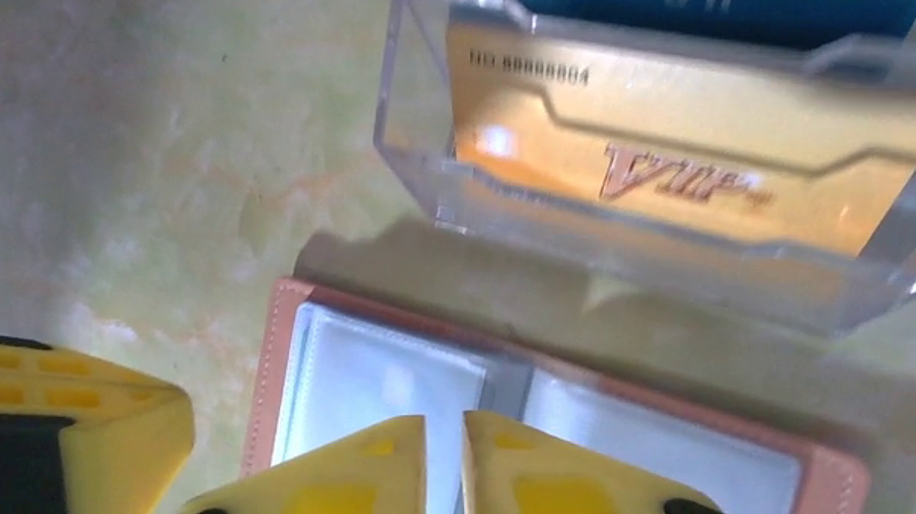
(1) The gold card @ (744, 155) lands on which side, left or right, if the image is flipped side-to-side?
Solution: left
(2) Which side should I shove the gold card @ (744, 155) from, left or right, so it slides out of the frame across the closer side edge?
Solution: left
